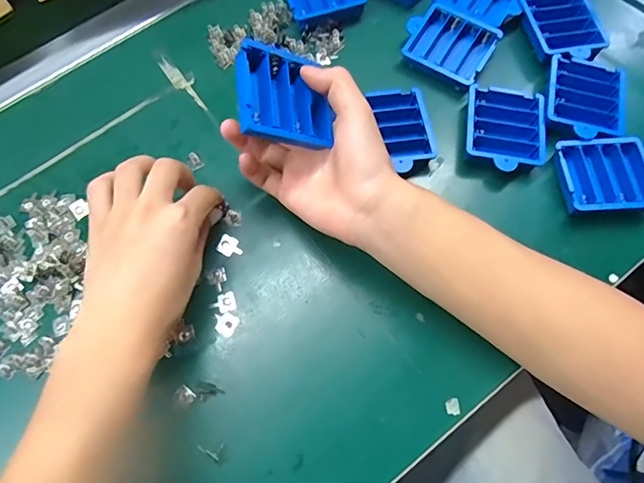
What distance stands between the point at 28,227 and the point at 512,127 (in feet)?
1.350

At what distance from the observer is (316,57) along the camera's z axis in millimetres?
449

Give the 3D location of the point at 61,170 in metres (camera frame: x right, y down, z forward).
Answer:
(-0.223, -0.061, 0.404)

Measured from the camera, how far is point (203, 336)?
0.359 meters

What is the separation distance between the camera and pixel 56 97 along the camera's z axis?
1.454 ft

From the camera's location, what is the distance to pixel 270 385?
344 millimetres

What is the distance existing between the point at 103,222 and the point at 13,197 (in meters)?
0.141

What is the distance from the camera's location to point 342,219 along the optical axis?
321mm

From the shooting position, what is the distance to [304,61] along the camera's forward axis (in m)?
0.333

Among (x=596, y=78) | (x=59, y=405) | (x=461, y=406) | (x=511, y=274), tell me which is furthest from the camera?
(x=596, y=78)

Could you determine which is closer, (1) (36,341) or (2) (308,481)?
(2) (308,481)

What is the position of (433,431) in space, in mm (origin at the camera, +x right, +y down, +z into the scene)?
(79, 133, 333)

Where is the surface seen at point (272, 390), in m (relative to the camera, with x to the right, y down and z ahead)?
(-0.036, 0.108, 0.343)

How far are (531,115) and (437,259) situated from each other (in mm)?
184

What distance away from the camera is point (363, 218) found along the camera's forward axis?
313 millimetres

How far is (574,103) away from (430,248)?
213mm

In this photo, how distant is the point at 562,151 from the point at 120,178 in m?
0.346

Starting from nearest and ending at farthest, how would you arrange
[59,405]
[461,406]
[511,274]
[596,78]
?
[59,405], [511,274], [461,406], [596,78]

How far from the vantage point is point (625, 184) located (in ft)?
1.248

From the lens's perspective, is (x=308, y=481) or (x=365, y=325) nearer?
(x=308, y=481)

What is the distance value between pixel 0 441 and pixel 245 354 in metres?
0.180

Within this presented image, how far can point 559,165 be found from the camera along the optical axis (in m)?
0.389

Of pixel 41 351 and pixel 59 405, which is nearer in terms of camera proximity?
pixel 59 405
